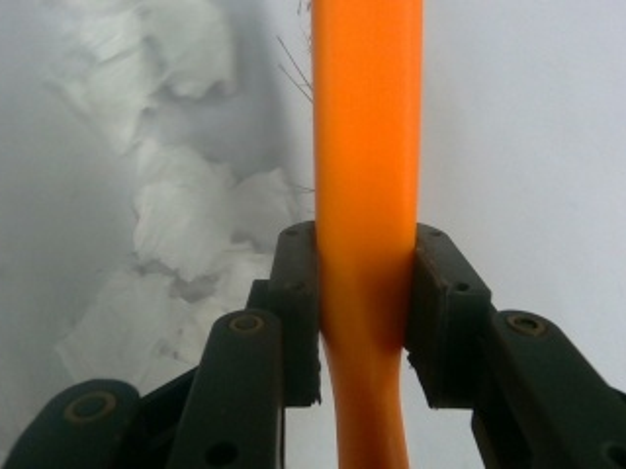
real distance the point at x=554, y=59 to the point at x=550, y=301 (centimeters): 14
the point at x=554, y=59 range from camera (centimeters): 23
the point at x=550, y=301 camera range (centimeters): 23
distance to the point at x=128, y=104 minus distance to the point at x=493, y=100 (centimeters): -5
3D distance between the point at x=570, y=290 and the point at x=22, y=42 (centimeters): 29
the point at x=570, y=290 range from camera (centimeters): 24
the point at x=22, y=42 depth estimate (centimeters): 17
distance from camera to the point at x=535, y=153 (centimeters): 23
